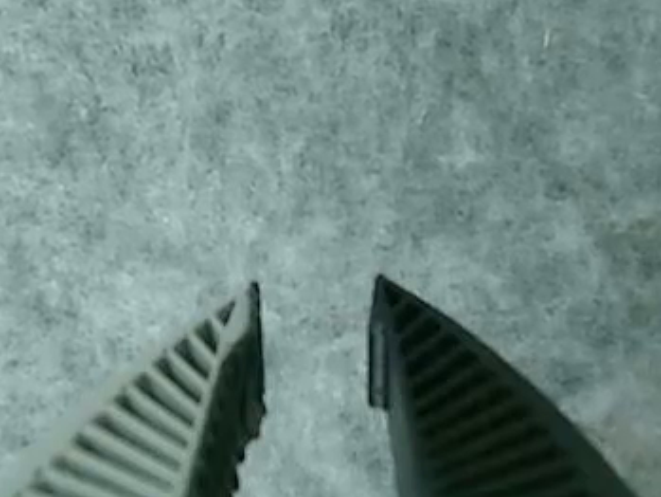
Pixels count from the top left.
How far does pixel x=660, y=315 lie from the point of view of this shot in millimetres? 148 mm
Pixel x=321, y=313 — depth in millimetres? 147 mm
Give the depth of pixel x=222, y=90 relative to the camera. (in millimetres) 138 mm
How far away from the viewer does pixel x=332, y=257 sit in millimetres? 144 mm
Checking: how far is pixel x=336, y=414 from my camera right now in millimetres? 151 mm
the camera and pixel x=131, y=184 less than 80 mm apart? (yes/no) No
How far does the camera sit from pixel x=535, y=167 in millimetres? 142 mm
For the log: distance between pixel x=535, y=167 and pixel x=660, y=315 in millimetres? 34 mm
